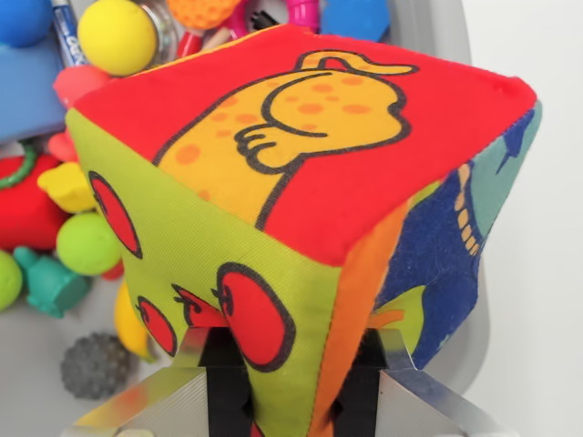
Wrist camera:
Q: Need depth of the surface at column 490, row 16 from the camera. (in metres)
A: It's about 0.399 m away.
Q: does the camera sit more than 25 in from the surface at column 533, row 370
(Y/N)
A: N
